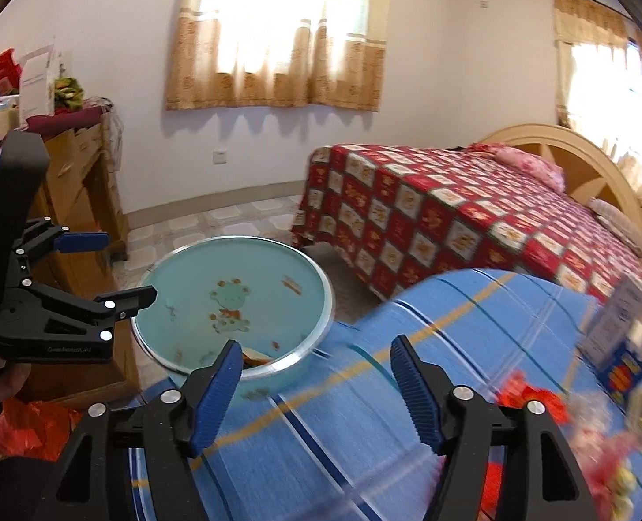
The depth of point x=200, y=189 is 1.61 m.
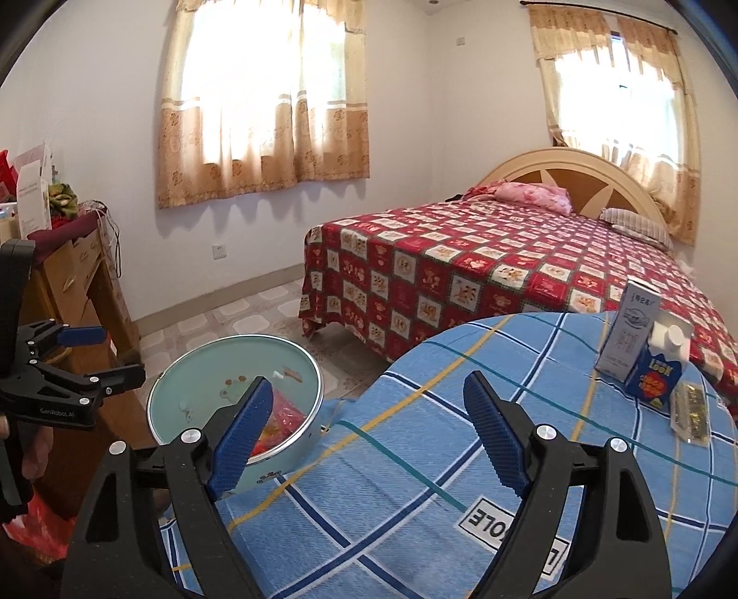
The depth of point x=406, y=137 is 2.32 m.
